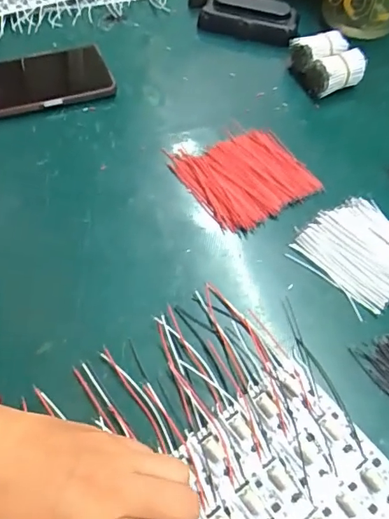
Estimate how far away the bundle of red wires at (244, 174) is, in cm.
42.2
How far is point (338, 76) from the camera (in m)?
0.462
